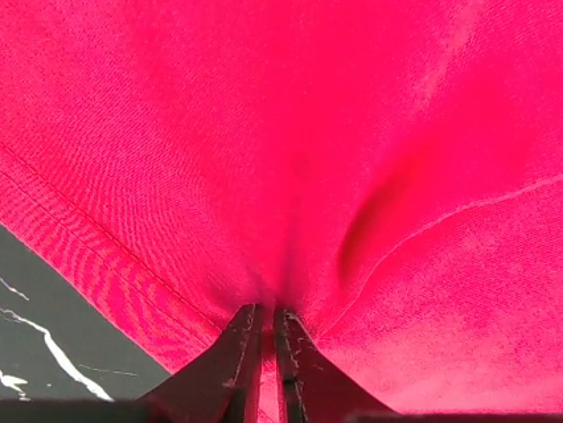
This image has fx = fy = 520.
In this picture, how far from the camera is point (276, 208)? roughly 132 millimetres
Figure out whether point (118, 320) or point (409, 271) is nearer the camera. point (409, 271)
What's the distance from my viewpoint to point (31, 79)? roughly 131 millimetres
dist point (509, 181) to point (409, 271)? roughly 33 millimetres
